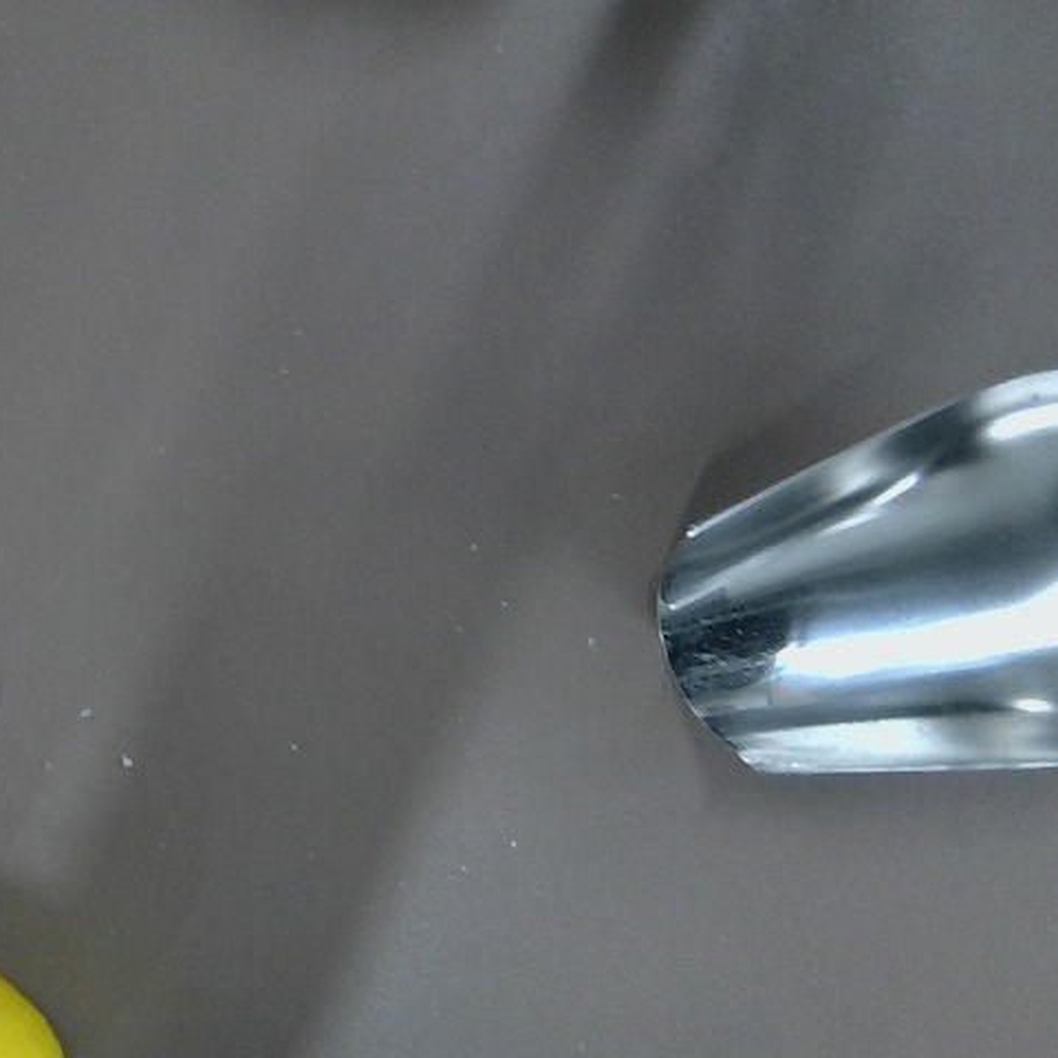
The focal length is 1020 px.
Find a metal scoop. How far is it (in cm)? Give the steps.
Position in the image: (904, 607)
Edge pixels: (886, 432), (893, 769)
Span in pixels = sqrt((893 - 886)**2 + (769 - 432)**2) = 337 px
True span ~ 8.9 cm
Depth = focal length * true span / span in pixels = 1020 * 8.9 / 337 = 26.9 cm
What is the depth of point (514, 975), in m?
0.300
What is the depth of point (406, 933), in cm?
30.4
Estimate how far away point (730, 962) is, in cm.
29.4
